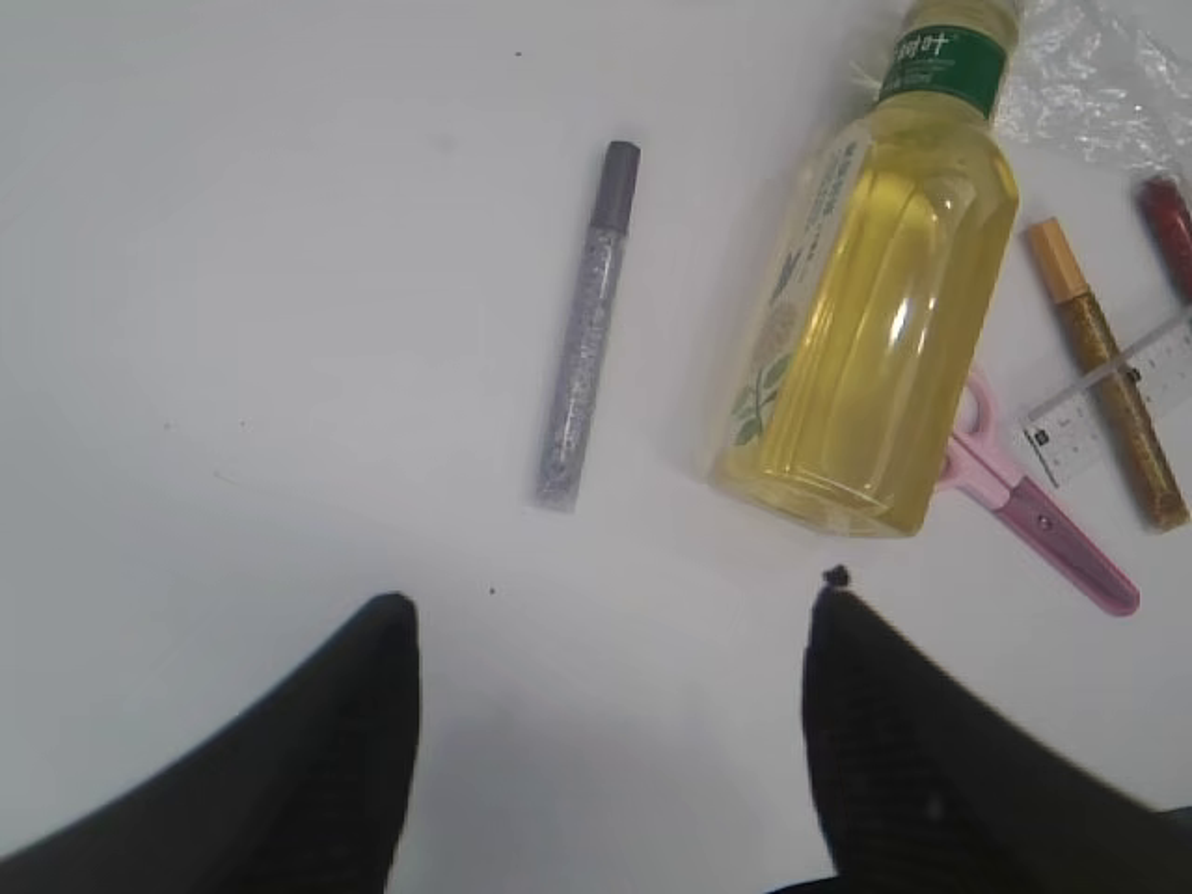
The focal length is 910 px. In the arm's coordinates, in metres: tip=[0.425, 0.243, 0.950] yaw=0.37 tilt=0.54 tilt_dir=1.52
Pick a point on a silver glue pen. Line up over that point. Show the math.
Silver glue pen: pixel (578, 382)
Spot straight below the gripper: (468, 591)
Gap right in the image ≈ 0.033 m
Gap up in the image ≈ 0.069 m
Image right, in the arm's axes = (cos(yaw), sin(yaw)) = (cos(0.37), sin(0.37)) = (0.932, 0.362)
Image up, in the arm's axes = (-sin(yaw), cos(yaw)) = (-0.362, 0.932)
Move = gap right * image right + gap up * image up = 0.033 * (0.932, 0.362) + 0.069 * (-0.362, 0.932) = (0.006, 0.076) m
Target = tip + move = (0.425, 0.243) + (0.006, 0.076) = (0.431, 0.319) m
Length of the move = sqrt(0.006^2 + 0.076^2) = 0.076 m
Lined up to begin with (within 0.02 m)? 0.076 >= 0.02, so no
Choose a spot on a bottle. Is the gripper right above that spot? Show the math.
Bottle: pixel (883, 278)
Spot straight below the gripper: (468, 591)
Gap right in the image ≈ 0.119 m
Gap up in the image ≈ 0.099 m
Image right, in the arm's axes = (cos(yaw), sin(yaw)) = (cos(0.37), sin(0.37)) = (0.932, 0.362)
Image up, in the arm's axes = (-sin(yaw), cos(yaw)) = (-0.362, 0.932)
Move = gap right * image right + gap up * image up = 0.119 * (0.932, 0.362) + 0.099 * (-0.362, 0.932) = (0.075, 0.135) m
Target = tip + move = (0.425, 0.243) + (0.075, 0.135) = (0.500, 0.378) m
Length of the move = sqrt(0.075^2 + 0.135^2) = 0.154 m
Lined up (within 0.02 m)? 0.154 >= 0.02, so no
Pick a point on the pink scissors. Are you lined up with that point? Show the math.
Pink scissors: pixel (982, 470)
Spot straight below the gripper: (468, 591)
Gap right in the image ≈ 0.186 m
Gap up in the image ≈ 0.045 m
Image right, in the arm's axes = (cos(yaw), sin(yaw)) = (cos(0.37), sin(0.37)) = (0.932, 0.362)
Image up, in the arm's axes = (-sin(yaw), cos(yaw)) = (-0.362, 0.932)
Move = gap right * image right + gap up * image up = 0.186 * (0.932, 0.362) + 0.045 * (-0.362, 0.932) = (0.157, 0.109) m
Target = tip + move = (0.425, 0.243) + (0.157, 0.109) = (0.582, 0.352) m
Length of the move = sqrt(0.157^2 + 0.109^2) = 0.191 m
Lined up (within 0.02 m)? 0.191 >= 0.02, so no
